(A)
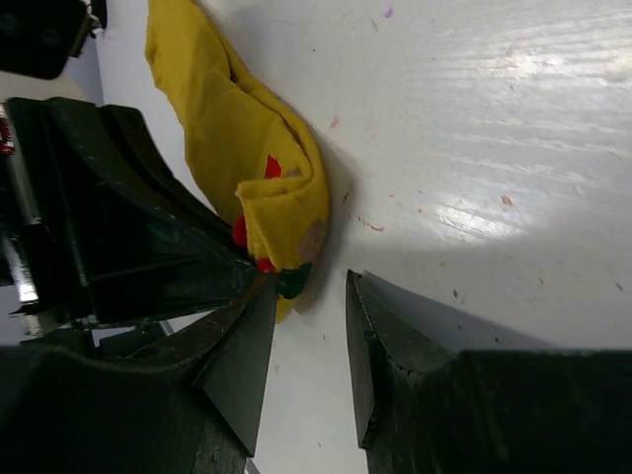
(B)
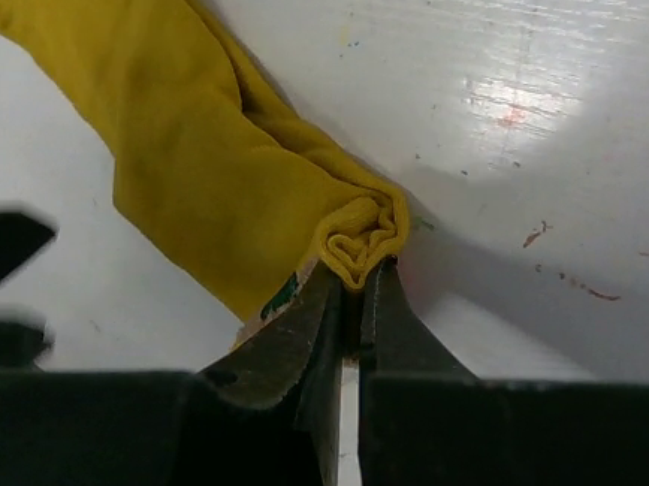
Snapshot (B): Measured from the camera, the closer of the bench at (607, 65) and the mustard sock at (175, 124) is the bench.
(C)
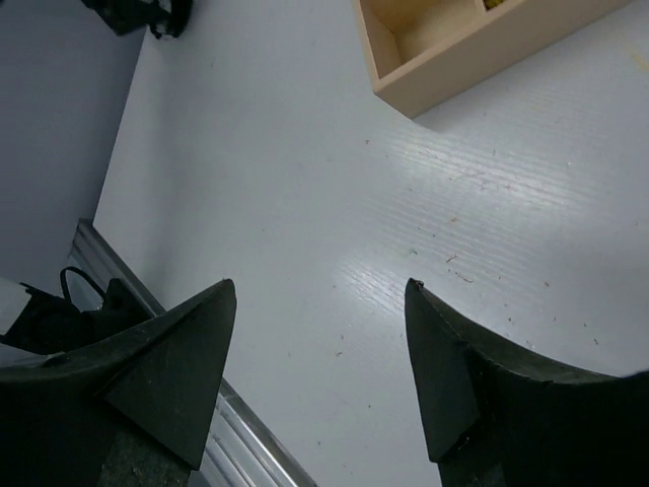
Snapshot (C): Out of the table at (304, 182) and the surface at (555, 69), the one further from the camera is the table at (304, 182).
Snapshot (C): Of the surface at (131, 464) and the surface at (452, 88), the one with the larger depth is the surface at (452, 88).
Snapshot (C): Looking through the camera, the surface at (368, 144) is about 33.7 cm away.
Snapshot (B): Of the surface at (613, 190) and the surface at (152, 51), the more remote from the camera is the surface at (152, 51).
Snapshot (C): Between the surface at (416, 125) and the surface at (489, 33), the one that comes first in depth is the surface at (489, 33).
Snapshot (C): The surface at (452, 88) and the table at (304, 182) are 15.8 cm apart.
